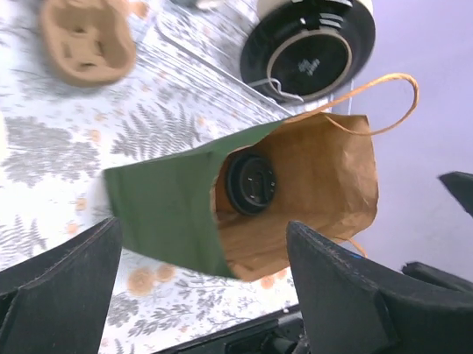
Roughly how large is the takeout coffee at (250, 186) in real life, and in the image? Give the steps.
True span ≈ 8.8 cm
Endpoints: (250, 151), (250, 215)
Span in the image = 215 - 151 = 64 px
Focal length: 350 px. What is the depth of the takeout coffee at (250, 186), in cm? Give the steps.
Distance = focal length × true span / span in the image = 350 × 8.8 / 64 = 48.1 cm
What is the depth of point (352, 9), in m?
0.51
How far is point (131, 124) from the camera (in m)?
0.51
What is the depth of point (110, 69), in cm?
42.5
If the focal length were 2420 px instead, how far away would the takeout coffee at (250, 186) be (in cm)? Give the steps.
Distance = focal length × true span / span in the image = 2420 × 8.8 / 64 = 332.8 cm
